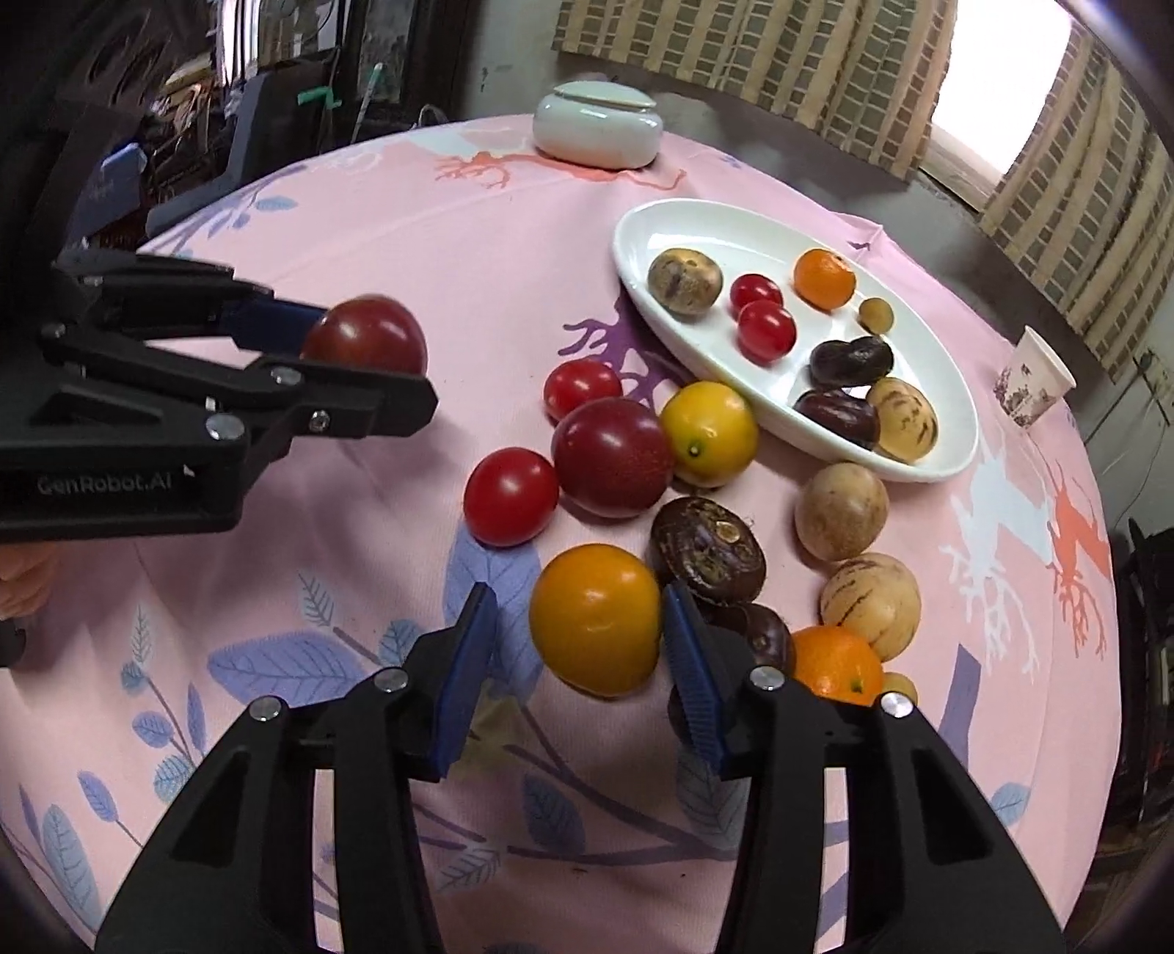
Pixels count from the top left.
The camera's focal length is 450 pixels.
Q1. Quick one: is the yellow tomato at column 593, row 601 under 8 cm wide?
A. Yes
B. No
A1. A

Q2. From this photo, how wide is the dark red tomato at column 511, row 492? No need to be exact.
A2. 3 cm.

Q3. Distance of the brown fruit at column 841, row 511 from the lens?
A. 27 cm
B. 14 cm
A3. B

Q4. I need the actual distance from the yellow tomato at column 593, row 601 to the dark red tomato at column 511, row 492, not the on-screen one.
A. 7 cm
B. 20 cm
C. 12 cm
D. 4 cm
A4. D

